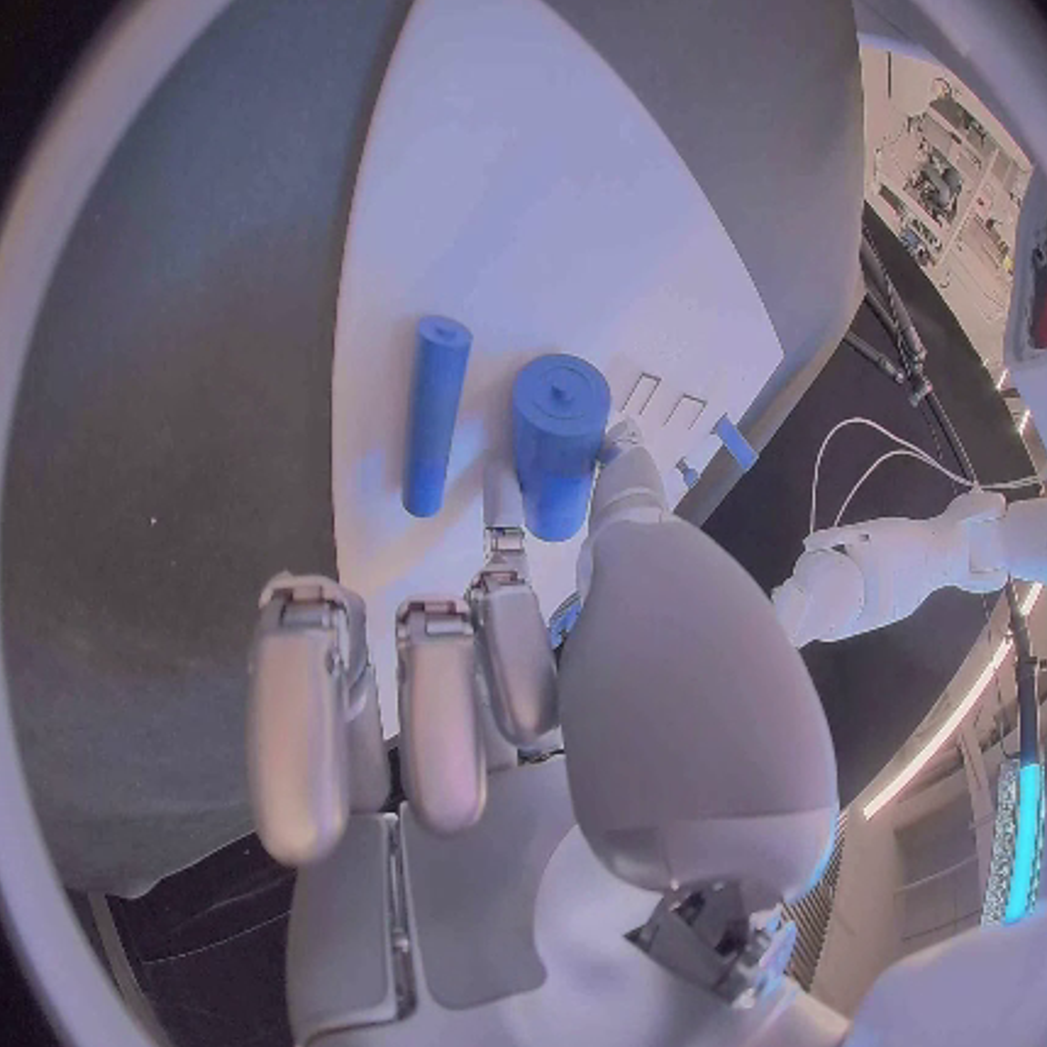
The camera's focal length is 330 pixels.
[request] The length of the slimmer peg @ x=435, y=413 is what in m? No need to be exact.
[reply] 0.05 meters.
